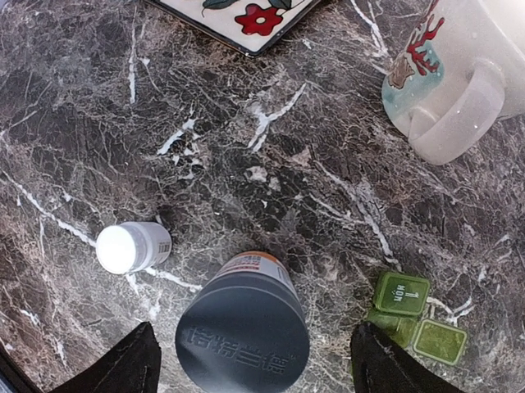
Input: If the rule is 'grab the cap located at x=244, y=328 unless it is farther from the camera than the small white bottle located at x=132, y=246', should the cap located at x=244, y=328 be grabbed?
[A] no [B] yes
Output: B
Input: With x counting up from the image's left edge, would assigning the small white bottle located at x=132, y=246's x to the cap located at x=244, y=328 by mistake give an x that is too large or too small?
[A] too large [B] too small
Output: B
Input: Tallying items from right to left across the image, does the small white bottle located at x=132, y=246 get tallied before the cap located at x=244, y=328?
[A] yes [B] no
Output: B
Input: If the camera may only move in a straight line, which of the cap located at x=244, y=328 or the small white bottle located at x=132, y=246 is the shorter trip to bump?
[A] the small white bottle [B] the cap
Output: B
